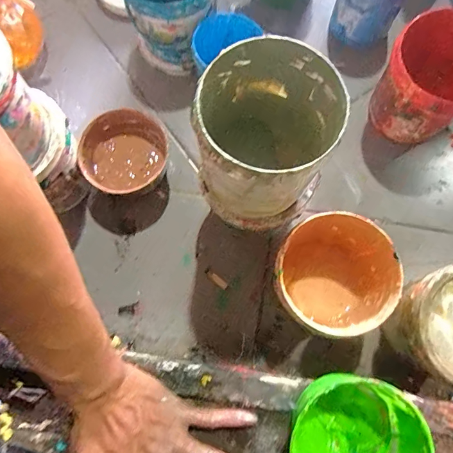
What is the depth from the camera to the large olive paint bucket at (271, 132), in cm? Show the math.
Edges: (269, 34), (269, 228)
True size across the view ≈ 17.6 cm
Size in pixels = 228 - 34 = 194 px
Focal length ≈ 380 px
Depth = focal length · true size / size in pixels = 380 · 17.6 / 194 = 34.5 cm
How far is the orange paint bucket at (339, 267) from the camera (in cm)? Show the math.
Edges: (274, 275), (403, 275)
True size across the view ≈ 15.2 cm
Size in pixels = 403 - 274 = 129 px
Depth = focal length · true size / size in pixels = 380 · 15.2 / 129 = 44.8 cm
